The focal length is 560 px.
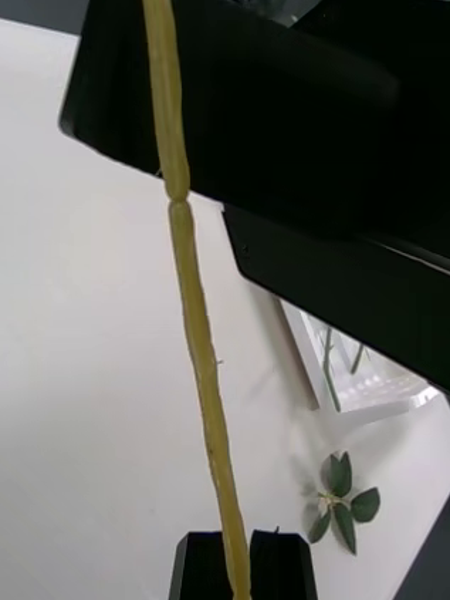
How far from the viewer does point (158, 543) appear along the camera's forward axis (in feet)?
1.504

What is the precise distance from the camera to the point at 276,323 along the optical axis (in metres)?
0.687

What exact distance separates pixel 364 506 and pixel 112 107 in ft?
2.179

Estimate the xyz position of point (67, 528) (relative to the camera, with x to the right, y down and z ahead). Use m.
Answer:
(-0.113, 0.163, 0.411)

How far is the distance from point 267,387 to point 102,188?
280 millimetres

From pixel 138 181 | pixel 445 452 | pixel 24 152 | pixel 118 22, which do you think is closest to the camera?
pixel 118 22

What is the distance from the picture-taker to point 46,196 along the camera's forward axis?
50.3 centimetres

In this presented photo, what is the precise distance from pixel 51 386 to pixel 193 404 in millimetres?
148

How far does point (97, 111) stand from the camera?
0.089 metres

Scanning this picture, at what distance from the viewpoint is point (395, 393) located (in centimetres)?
70.9

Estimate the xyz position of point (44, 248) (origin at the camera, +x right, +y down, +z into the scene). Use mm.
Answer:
(-154, -45, 482)

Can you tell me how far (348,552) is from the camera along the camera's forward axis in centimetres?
62.8

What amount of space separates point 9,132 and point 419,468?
69.5 cm

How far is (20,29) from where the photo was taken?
555 mm

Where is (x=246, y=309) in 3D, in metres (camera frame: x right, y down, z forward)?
(0.025, 0.010, 0.655)

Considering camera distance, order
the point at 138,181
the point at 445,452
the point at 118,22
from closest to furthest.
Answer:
the point at 118,22 → the point at 138,181 → the point at 445,452

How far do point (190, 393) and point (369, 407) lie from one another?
22.0 centimetres

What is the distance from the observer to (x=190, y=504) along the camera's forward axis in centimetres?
49.6

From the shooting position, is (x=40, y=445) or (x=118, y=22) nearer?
(x=118, y=22)

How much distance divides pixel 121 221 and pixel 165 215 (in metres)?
0.066

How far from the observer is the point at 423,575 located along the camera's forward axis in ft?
6.926

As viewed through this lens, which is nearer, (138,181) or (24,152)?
(24,152)

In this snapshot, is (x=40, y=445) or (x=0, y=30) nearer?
(x=40, y=445)
